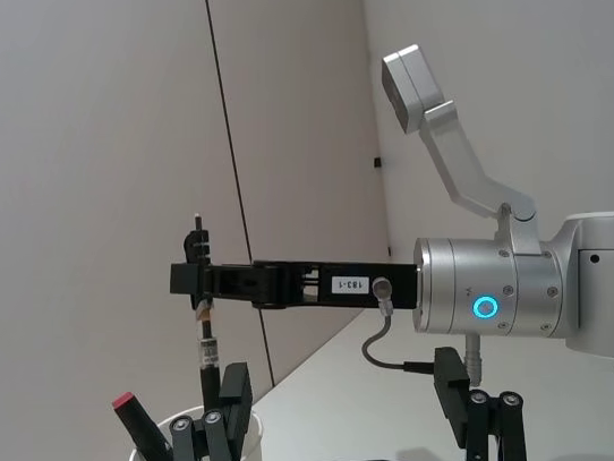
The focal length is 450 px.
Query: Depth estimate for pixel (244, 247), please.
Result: 21.7in
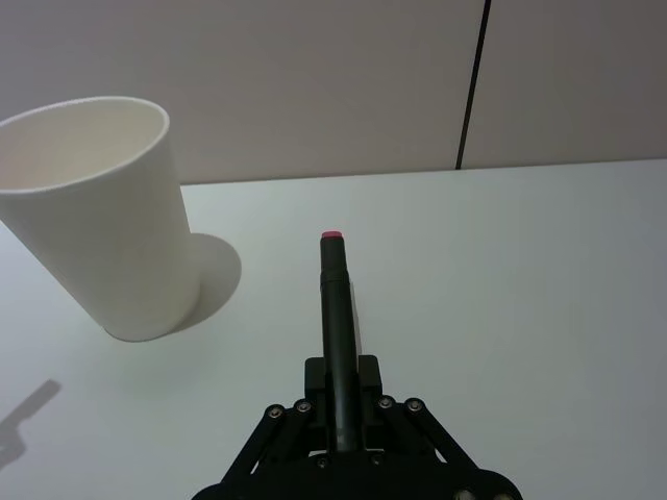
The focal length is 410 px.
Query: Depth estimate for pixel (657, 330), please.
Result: 9.4in
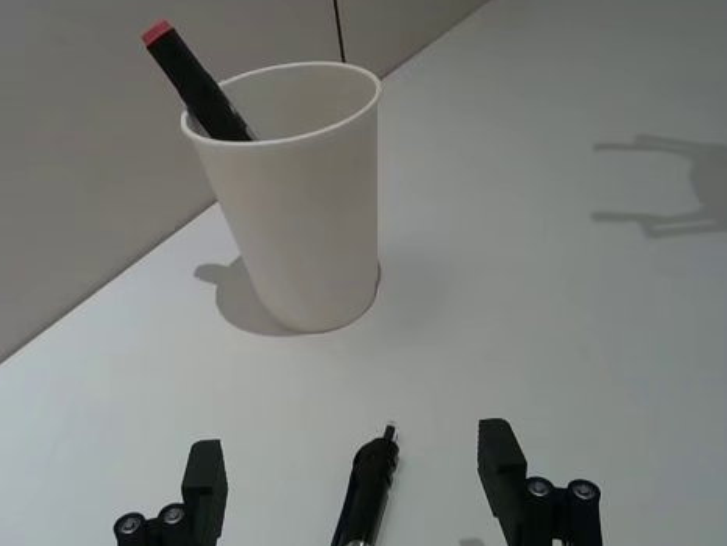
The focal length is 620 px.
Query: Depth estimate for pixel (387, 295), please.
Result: 13.0in
